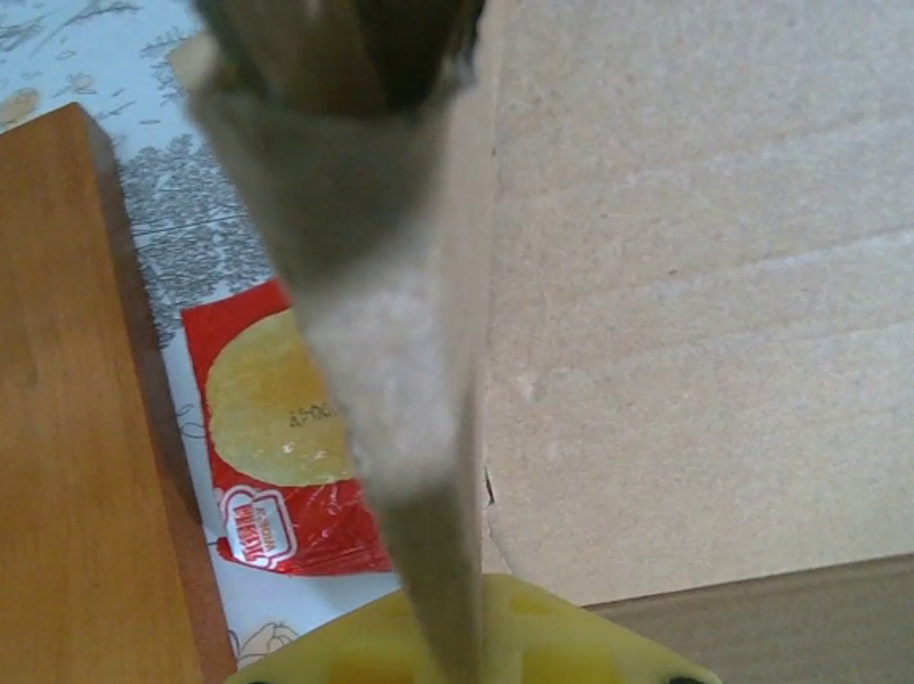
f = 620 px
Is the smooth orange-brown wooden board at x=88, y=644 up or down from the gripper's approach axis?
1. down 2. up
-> 1. down
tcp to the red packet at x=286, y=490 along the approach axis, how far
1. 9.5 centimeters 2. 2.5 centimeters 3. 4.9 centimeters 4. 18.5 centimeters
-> 3. 4.9 centimeters
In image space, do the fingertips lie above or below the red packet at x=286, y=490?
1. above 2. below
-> 2. below
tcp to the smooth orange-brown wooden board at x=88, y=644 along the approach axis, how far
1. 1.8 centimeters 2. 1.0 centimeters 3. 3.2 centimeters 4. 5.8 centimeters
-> 3. 3.2 centimeters
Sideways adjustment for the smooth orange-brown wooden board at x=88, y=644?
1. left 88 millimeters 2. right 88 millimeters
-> 1. left 88 millimeters
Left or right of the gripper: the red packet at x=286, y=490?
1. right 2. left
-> 2. left
